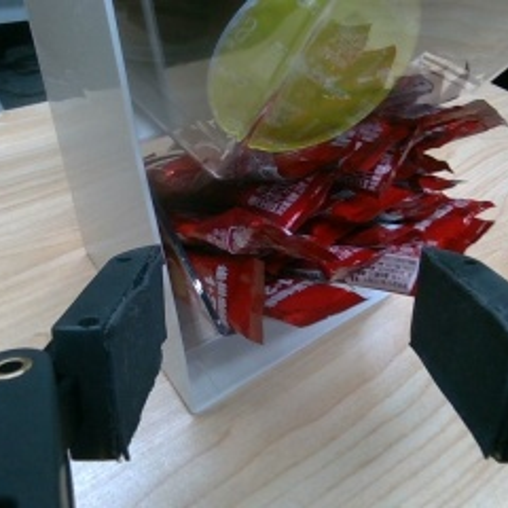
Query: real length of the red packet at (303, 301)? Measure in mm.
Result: 30
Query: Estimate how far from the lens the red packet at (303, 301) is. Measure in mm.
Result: 145
